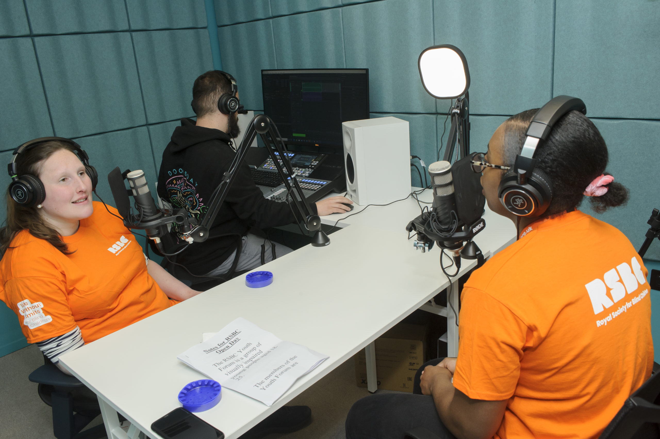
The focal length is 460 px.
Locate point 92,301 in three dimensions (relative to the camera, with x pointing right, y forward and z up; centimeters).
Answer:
(-75, 146, -26)

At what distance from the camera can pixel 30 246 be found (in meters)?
1.38

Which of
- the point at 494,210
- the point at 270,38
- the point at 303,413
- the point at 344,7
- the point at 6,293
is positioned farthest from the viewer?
the point at 270,38

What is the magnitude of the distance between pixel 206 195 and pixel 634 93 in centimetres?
171

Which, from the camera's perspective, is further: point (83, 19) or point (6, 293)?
point (83, 19)

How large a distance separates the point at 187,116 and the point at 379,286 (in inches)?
89.0

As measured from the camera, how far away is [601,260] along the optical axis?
2.85 feet

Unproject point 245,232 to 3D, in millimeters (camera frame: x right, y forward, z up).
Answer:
(-386, 2104, -57)

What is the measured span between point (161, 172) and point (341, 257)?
3.24 feet

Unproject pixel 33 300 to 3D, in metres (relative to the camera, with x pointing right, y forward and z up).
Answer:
(-0.85, 1.32, -0.23)

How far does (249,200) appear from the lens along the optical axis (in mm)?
1925

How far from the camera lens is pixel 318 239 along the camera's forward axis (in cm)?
179

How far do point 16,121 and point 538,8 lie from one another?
8.45 ft

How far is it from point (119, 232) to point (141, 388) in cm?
75

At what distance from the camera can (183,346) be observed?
123 centimetres

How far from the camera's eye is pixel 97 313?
1.50 m

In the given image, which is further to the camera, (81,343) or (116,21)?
(116,21)

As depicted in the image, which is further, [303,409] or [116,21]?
[116,21]

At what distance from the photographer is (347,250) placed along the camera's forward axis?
1.73 meters

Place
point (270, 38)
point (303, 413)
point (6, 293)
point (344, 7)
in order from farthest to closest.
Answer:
point (270, 38) > point (344, 7) > point (303, 413) > point (6, 293)

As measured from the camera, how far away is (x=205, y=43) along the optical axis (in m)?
3.20

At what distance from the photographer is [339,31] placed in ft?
8.38

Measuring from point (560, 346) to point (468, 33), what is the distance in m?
1.64
